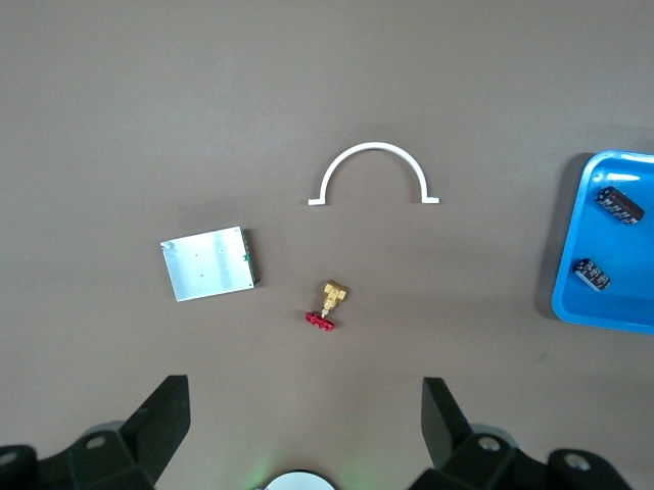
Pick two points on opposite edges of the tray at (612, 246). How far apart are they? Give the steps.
Actual size ~ 26.6 cm
Edges: (602, 151), (602, 327)
Size in pixels = 327 - 151 = 176 px
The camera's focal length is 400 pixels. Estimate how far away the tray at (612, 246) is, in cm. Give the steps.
Depth = focal length * actual size / size in pixels = 400 * 26.6 / 176 = 60.5 cm
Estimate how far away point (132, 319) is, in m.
0.679
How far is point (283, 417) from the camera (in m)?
0.695
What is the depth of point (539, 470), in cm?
10.1
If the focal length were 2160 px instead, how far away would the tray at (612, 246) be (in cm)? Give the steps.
Depth = focal length * actual size / size in pixels = 2160 * 26.6 / 176 = 326.5 cm
